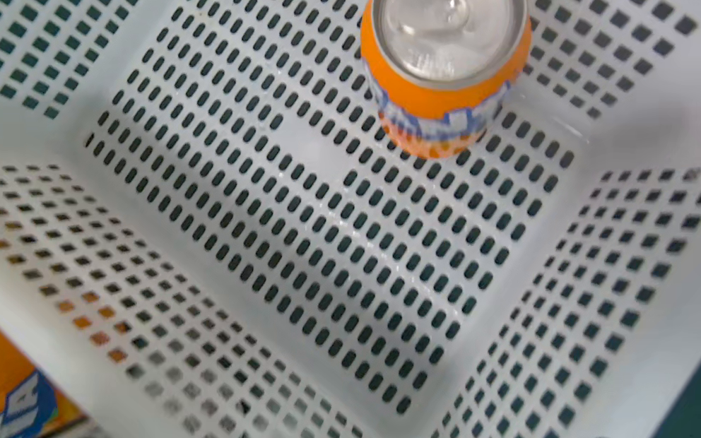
From the camera, how far is pixel (316, 294) (inches)? Digits only.
Answer: 11.1
Pixel (186, 50) and pixel (639, 270): distance (inches)? Digits only.
Answer: 10.9
Figure out whether pixel (555, 20) or pixel (516, 212) is nearer the camera.
Answer: pixel (555, 20)
